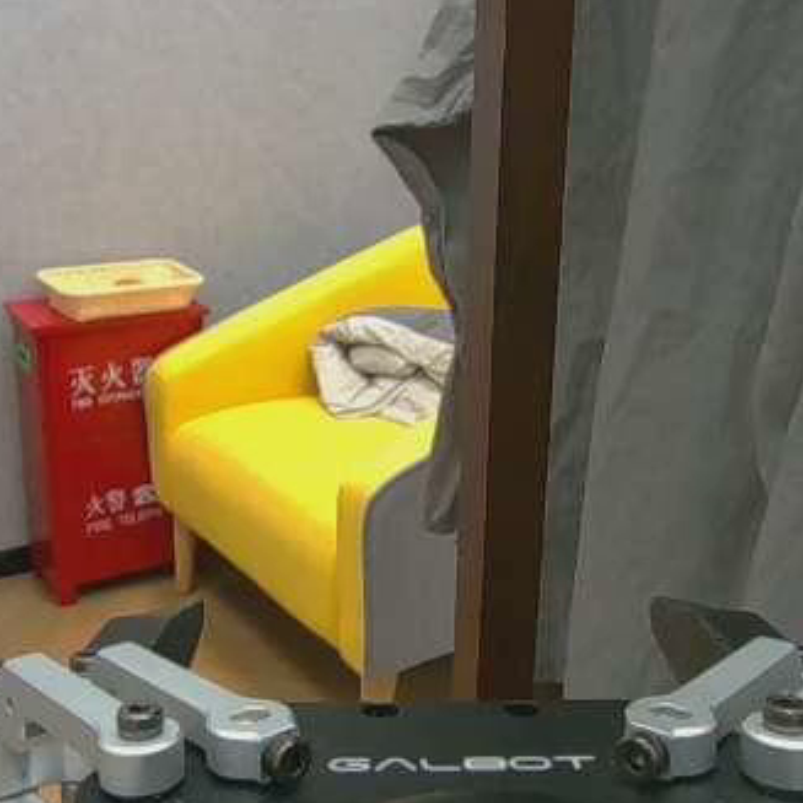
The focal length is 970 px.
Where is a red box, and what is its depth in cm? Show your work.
Pixel: (99, 524)
Edge pixels: (97, 584), (105, 321)
Size in the image = sqrt((105 - 97)^2 + (584 - 321)^2) = 263 px
Actual size: about 53.4 cm
Distance = focal length * actual size / size in the image = 970 * 53.4 / 263 = 197.0 cm
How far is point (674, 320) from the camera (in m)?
0.394
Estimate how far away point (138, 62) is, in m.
1.949
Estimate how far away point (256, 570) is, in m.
1.579
